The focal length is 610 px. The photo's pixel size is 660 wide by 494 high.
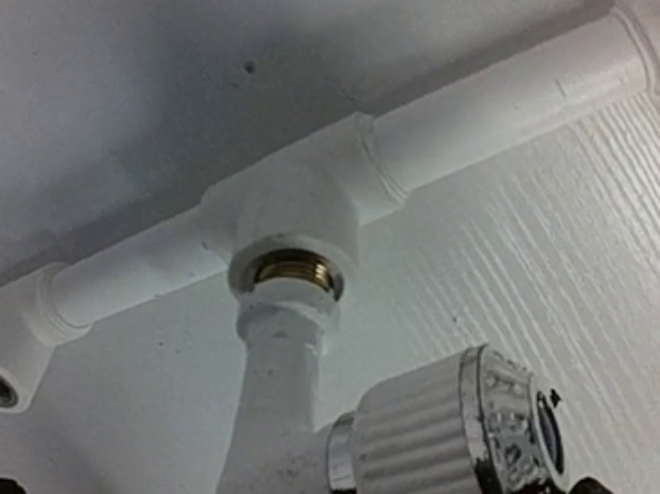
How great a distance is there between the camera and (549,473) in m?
0.096

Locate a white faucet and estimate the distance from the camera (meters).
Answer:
(280, 471), 0.110 meters

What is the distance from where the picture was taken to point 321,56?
203mm

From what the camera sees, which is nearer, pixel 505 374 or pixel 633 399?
pixel 505 374

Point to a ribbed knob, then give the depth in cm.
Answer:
[449,482], 8.9 cm

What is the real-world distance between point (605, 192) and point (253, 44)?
133 mm

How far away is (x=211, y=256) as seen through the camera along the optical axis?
0.209 metres

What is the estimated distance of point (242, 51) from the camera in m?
0.208

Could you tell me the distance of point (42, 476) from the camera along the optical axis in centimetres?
32.0

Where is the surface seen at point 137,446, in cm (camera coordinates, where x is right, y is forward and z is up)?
(-9.5, 28.7, -10.1)

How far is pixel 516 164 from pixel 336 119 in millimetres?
64

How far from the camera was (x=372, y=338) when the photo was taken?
0.235m

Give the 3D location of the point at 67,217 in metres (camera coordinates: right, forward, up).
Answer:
(-0.114, 0.250, 0.012)

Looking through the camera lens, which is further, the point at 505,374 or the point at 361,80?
the point at 361,80

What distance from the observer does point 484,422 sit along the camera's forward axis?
0.091m

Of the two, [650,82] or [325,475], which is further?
[650,82]

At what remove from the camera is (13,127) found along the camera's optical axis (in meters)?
0.242

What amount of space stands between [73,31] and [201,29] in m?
0.058

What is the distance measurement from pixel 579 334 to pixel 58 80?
0.750 ft
